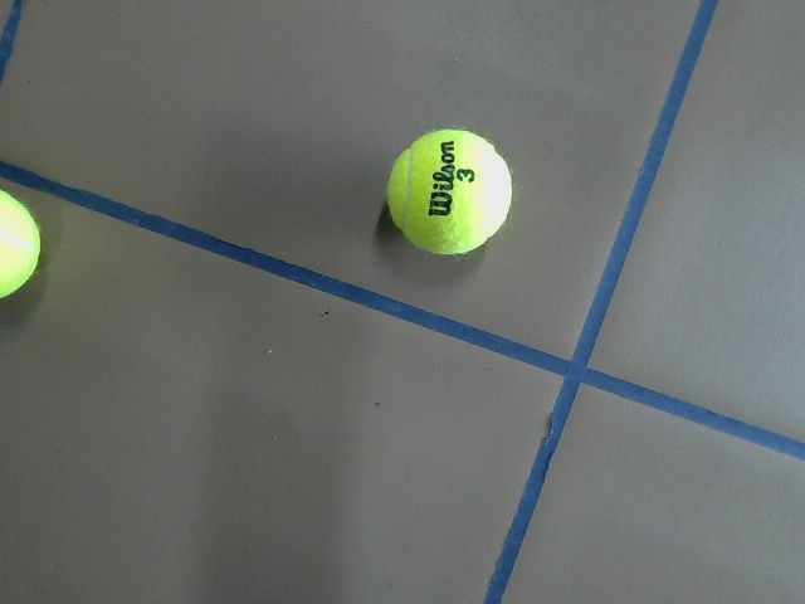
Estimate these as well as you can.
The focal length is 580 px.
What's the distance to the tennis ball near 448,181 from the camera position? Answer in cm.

Roughly 29.5 cm from the viewpoint.

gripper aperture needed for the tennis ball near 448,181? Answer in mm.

Around 64 mm across.

